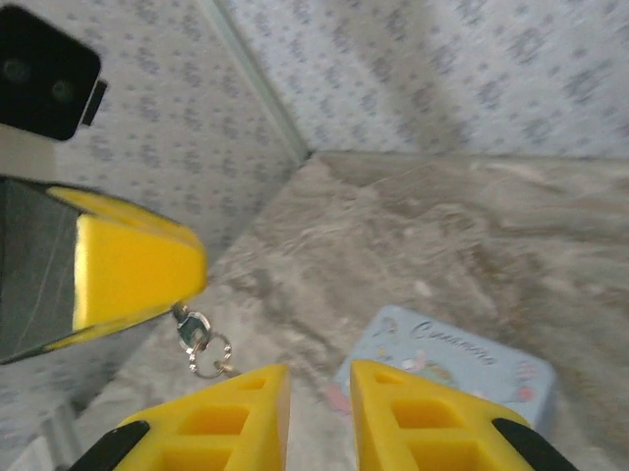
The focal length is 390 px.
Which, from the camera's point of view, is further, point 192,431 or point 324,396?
point 324,396

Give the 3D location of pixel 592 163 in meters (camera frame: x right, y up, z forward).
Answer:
(0.363, 0.094, 0.501)

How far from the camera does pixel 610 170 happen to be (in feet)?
1.599

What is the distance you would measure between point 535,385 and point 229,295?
1.683 feet

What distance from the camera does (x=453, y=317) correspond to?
0.459 metres

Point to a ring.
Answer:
[197, 333]

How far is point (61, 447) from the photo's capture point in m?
0.627

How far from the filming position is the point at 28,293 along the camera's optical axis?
11.0 centimetres

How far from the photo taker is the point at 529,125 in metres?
0.519

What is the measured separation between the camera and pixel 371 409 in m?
0.068

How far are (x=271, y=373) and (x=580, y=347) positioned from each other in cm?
40.3

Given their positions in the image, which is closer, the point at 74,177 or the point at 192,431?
the point at 192,431

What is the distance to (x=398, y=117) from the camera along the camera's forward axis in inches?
26.48

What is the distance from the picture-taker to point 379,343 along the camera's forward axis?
0.394 metres

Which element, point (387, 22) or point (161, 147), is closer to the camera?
point (387, 22)

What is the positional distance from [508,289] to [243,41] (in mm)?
682

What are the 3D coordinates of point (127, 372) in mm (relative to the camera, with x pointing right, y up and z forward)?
(-339, -247, 682)

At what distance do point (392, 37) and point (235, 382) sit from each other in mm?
581
